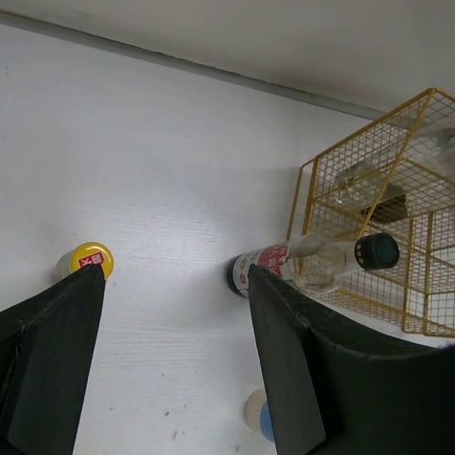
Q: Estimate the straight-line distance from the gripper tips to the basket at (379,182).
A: ~40.5 cm
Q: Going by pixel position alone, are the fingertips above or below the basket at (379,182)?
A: below
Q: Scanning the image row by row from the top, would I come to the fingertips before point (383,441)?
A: yes
